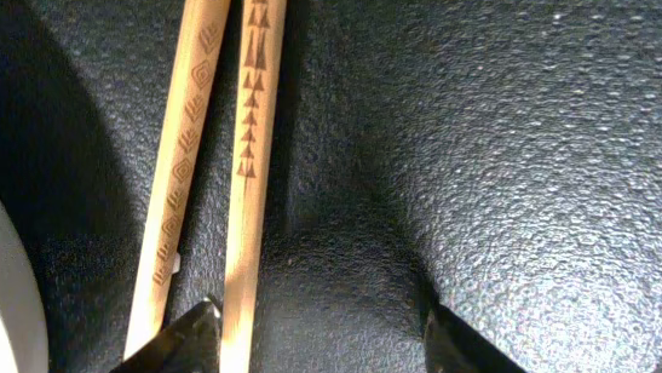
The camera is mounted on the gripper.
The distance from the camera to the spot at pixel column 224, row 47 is 8.2 cm.
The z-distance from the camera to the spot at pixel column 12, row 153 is 9.4 cm.
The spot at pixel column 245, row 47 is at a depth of 7.7 cm.
